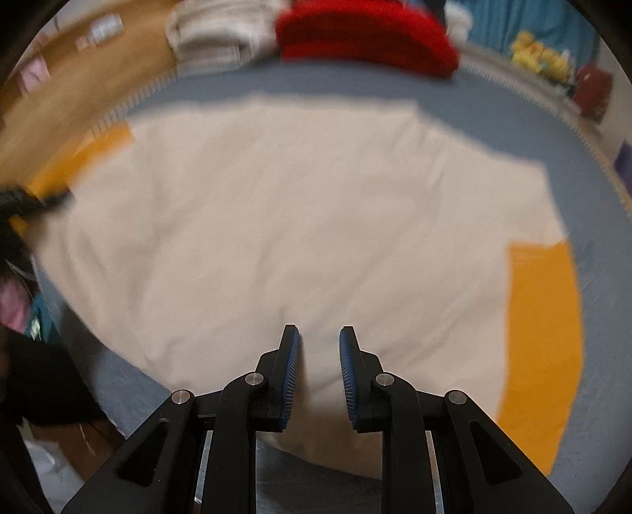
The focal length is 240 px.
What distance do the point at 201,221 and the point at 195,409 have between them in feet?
0.532

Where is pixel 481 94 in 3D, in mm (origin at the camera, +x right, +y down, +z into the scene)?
(541, -582, 511)

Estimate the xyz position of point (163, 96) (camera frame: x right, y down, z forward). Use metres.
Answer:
(-0.557, -0.628, 0.584)

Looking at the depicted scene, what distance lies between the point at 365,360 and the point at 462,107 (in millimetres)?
639

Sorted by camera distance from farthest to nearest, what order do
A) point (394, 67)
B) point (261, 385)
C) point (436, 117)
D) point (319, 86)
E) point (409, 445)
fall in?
point (394, 67) > point (319, 86) > point (436, 117) > point (261, 385) > point (409, 445)

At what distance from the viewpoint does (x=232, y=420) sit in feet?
0.208

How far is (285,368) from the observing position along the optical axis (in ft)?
0.315

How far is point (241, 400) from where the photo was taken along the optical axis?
0.073 m

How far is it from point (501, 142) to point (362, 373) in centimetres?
53.8

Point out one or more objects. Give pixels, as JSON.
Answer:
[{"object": "cream garment", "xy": [276, 221]}, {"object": "grey quilted bed", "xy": [593, 336]}]

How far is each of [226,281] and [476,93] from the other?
34.86 inches

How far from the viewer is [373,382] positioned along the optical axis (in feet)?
0.273

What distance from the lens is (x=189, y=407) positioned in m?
0.067

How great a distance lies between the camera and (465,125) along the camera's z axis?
1.218 ft

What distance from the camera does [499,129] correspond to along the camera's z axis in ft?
1.248

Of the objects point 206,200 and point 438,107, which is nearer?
point 206,200

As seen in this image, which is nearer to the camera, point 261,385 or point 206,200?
point 261,385

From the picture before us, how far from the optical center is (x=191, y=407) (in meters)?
0.067
